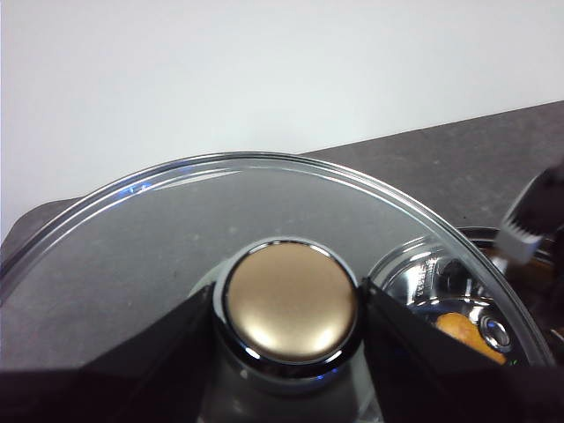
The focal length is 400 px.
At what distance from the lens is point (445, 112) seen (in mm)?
882

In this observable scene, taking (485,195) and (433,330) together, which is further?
(485,195)

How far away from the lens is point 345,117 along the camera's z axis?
33.30 inches

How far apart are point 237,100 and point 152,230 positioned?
633mm

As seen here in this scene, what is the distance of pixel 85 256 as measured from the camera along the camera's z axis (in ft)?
0.604

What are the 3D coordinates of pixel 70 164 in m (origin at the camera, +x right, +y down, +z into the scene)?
(-0.429, -0.094, 0.791)

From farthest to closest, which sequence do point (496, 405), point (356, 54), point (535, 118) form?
point (535, 118) > point (356, 54) > point (496, 405)

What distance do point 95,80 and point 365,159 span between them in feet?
1.727

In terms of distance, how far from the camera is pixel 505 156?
2.477 feet

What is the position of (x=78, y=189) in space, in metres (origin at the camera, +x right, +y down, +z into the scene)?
(-0.430, -0.045, 0.825)

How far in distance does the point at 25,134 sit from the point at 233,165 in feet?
2.324

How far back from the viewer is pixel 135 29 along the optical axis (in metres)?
0.680

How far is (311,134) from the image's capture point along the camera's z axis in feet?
2.802

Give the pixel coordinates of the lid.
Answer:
[159, 239]

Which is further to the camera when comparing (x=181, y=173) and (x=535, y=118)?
(x=535, y=118)

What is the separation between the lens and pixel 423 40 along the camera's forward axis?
2.569 feet

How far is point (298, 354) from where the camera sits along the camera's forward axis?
0.320 ft

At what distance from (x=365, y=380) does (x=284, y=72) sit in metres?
0.725
